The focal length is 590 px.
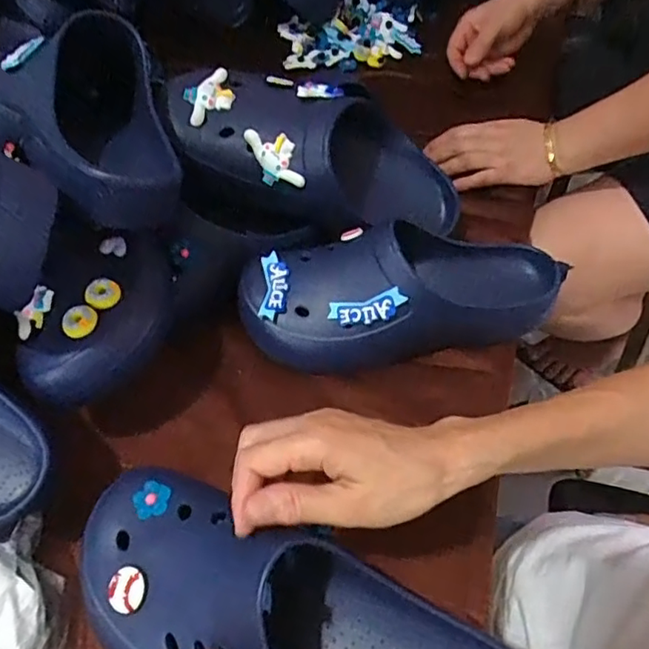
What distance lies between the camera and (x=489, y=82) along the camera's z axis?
771 millimetres

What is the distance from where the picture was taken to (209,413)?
1.637 feet

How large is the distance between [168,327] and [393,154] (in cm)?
27.0

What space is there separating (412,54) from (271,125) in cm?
44.0

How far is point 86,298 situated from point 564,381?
2.886 feet

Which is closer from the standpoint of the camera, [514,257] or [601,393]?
[601,393]

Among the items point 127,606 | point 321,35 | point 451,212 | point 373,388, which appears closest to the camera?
point 127,606

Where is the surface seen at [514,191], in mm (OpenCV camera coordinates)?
(211, -148, 653)

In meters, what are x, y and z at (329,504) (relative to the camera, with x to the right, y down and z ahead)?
(0.003, 0.097, 0.317)

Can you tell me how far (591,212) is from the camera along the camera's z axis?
65.5 cm

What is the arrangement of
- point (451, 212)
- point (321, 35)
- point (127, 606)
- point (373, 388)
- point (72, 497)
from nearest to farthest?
point (127, 606) → point (72, 497) → point (373, 388) → point (451, 212) → point (321, 35)

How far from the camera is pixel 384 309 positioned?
1.560ft

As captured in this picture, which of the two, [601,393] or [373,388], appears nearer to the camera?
[601,393]

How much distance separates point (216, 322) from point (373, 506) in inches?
11.53

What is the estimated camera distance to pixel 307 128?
19.49 inches

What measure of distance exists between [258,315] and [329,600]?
0.224 m

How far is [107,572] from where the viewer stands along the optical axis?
1.217 ft

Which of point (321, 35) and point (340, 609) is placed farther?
point (321, 35)

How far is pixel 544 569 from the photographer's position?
51.1 centimetres

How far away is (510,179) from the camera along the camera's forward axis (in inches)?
25.58

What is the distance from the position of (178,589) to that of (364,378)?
9.00 inches

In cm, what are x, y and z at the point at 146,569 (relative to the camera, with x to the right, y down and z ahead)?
(-11.0, 15.1, 36.2)

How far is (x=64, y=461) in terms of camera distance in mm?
452
